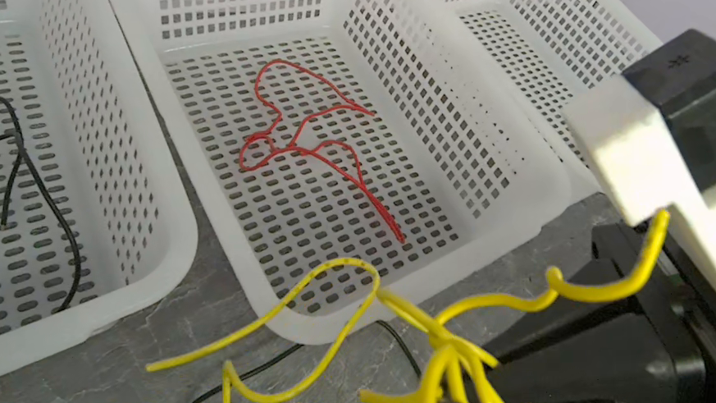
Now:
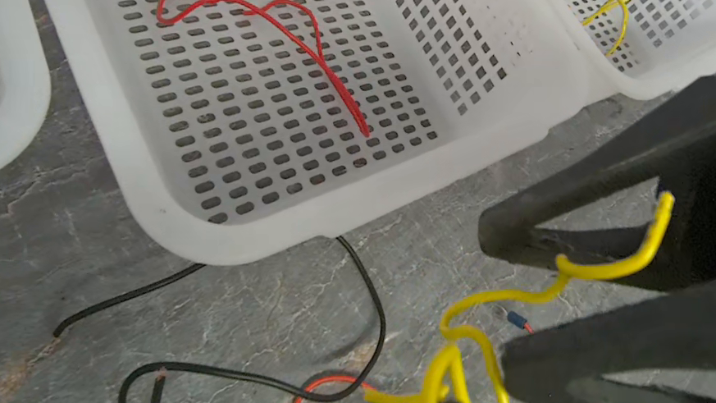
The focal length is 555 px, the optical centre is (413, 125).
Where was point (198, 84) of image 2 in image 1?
[272, 213]
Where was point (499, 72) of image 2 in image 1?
[503, 181]
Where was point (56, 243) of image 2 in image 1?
[180, 344]
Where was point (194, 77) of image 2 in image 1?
[269, 208]
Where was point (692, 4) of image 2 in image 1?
hidden
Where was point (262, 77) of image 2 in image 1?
[319, 203]
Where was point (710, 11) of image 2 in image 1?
hidden
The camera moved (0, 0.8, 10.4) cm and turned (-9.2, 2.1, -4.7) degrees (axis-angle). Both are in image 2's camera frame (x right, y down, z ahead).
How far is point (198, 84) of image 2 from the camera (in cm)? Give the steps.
Same point in image 1: (272, 213)
Lens distortion: small
Corrected for the turn = (272, 213) rotated by (9.2, -2.1, 4.7) degrees = (249, 111)
Parallax in x = 249 − 198 = 51 px
Pixels from centre = 249 − 413 = -164 px
Depth = (focal length × move right − pixels from centre × move ahead) ÷ parallax = (555 × 0 − (-164) × 10.4) ÷ 51 = (0 − (-1705.6)) ÷ 51 = 1705.6 ÷ 51 = 33.4 cm
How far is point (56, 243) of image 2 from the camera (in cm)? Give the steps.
Same point in image 1: (180, 344)
Lens distortion: small, but non-square pixels can throw off triangulation
Estimated depth ≈ 27.1 cm
